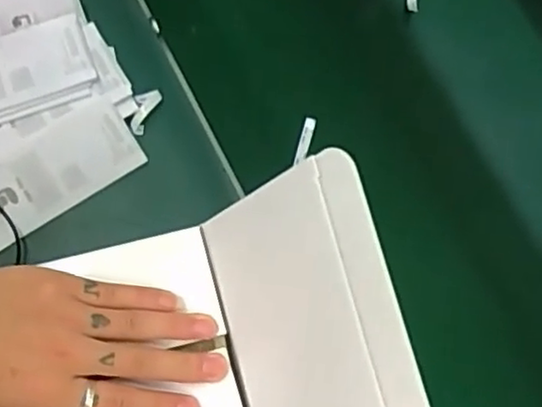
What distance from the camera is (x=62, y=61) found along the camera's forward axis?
25.30 inches

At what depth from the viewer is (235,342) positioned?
401 mm

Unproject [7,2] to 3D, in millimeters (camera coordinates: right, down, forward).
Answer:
(-260, -198, 644)

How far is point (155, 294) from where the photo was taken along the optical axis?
0.40m

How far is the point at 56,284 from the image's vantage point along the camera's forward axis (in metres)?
0.38

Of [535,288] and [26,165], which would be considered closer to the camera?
[26,165]

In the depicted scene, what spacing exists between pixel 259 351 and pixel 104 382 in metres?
0.09

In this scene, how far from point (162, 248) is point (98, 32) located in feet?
1.11

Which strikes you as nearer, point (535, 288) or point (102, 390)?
point (102, 390)

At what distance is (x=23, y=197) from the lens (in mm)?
630

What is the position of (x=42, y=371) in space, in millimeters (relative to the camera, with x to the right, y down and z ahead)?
(-126, 93, 356)

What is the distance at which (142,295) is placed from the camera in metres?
0.39

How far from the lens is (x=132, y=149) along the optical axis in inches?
25.98

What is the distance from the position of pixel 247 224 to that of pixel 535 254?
1.523ft

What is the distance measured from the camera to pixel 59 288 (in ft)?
1.24

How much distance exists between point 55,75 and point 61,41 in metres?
0.04

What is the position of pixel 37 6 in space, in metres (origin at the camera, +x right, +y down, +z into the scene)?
(-0.234, -0.197, 0.654)

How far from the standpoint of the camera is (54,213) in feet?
2.08

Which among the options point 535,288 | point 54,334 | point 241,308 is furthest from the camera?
point 535,288

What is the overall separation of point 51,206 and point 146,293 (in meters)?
0.28

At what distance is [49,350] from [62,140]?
0.33 meters

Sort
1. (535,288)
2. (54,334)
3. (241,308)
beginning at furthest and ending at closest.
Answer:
(535,288)
(241,308)
(54,334)
